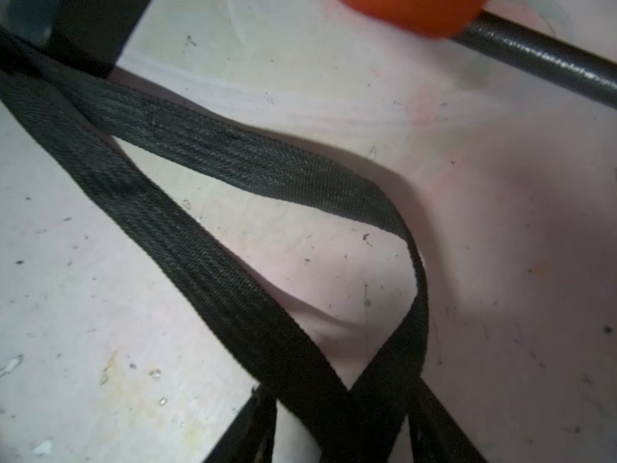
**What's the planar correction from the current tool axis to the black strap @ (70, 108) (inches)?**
left: 5.1; up: 3.3

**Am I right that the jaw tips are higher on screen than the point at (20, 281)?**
no

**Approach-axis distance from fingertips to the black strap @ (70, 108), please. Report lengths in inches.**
3.0

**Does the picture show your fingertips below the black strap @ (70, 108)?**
yes

